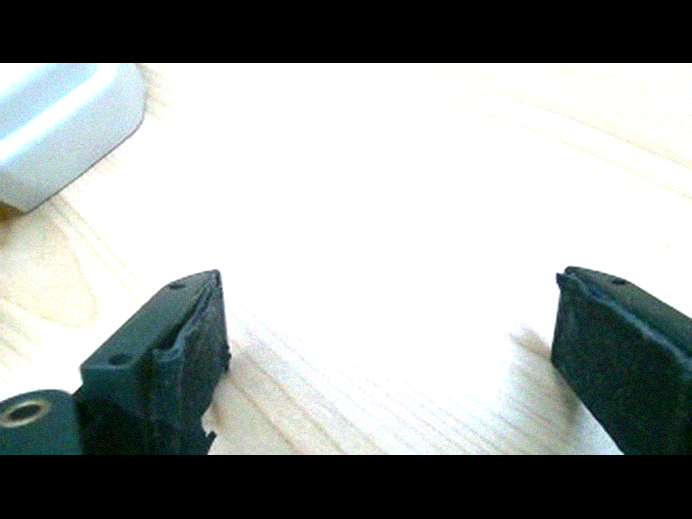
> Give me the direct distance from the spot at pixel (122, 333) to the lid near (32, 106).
8.5cm.
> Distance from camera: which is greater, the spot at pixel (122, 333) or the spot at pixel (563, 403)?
The spot at pixel (563, 403).
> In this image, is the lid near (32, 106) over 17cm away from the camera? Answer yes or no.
No.
